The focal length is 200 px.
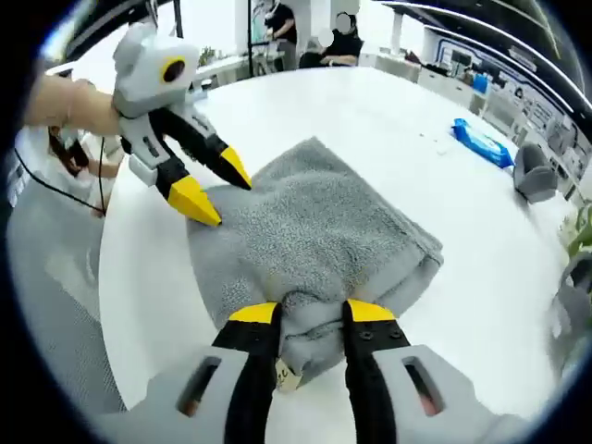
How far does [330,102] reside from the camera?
403mm

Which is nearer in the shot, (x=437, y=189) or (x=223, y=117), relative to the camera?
(x=437, y=189)

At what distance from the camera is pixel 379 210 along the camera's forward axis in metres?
0.137

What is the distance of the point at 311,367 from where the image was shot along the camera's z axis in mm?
95

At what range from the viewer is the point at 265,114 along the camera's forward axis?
1.197ft

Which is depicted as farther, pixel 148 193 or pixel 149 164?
pixel 148 193

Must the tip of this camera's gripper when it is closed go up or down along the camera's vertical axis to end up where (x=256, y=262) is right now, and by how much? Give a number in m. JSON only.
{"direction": "up", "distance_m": 0.023}

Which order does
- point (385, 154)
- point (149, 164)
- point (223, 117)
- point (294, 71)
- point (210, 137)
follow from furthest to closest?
point (294, 71), point (223, 117), point (385, 154), point (210, 137), point (149, 164)

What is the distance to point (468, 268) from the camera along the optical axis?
0.470 ft

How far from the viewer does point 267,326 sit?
7.9cm

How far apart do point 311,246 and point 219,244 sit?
7.1cm

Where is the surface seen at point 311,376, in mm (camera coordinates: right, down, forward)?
(3, 105, 94)

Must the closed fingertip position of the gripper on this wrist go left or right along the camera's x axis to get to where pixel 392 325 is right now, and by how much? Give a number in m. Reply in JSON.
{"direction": "right", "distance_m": 0.030}

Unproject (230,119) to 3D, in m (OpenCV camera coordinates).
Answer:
(-0.164, -0.207, 0.363)

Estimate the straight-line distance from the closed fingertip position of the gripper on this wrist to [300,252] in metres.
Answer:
0.034

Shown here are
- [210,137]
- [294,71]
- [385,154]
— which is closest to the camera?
[210,137]

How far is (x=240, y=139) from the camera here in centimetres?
29.9

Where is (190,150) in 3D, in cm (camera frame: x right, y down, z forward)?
(-12.8, -7.2, 17.8)

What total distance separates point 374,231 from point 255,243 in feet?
0.282

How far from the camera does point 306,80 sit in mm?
565

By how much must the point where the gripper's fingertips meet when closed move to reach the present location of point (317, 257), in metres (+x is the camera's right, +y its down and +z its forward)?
(-0.004, -0.027, 0.002)

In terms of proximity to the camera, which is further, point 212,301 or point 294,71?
point 294,71

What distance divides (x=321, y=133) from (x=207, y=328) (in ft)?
0.996

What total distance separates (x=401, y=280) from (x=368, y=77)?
867 mm

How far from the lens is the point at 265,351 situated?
62mm

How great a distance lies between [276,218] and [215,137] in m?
0.113

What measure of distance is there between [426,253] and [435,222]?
0.087 metres
